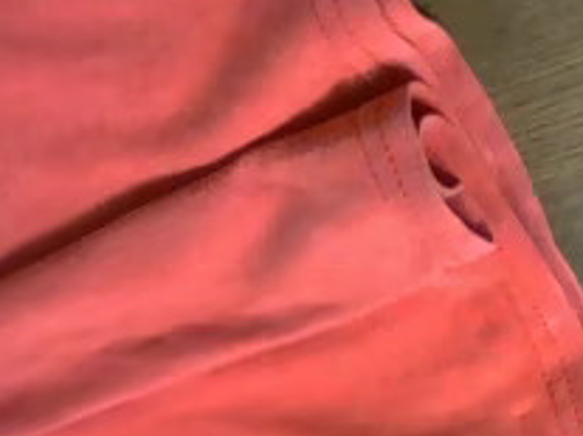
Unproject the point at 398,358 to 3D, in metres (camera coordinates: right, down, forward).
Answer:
(0.031, 0.040, 0.261)

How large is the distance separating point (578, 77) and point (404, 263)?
6.6 cm

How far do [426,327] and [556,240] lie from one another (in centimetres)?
4.4

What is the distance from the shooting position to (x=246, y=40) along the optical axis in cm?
23.1

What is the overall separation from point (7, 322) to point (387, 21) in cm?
14.0

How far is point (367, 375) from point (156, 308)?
0.199 feet

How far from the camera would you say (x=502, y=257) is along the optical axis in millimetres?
235

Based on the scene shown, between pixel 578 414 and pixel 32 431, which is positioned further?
pixel 32 431

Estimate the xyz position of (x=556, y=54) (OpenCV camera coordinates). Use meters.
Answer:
(0.064, -0.040, 0.214)

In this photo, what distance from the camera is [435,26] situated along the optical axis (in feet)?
0.708

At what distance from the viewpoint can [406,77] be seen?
22.1cm

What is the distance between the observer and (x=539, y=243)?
23.1 cm

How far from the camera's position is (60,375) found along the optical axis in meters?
0.287

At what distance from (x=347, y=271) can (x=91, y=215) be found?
0.072m

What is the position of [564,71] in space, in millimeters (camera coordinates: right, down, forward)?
(66, -36, 215)

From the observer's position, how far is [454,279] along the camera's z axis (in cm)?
24.2

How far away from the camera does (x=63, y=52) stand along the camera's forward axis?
9.74 inches

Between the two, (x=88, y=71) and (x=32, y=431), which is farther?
(x=32, y=431)

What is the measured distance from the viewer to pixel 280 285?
0.827 ft

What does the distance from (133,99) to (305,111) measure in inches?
1.77
